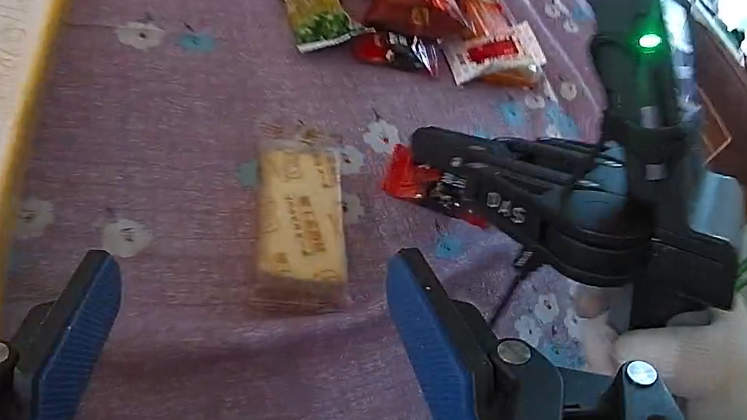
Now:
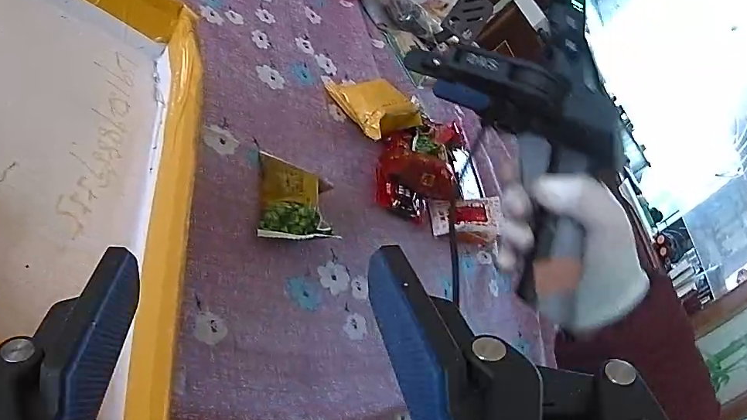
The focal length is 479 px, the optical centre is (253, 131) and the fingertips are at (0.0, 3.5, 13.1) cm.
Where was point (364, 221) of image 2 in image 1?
[350, 82]
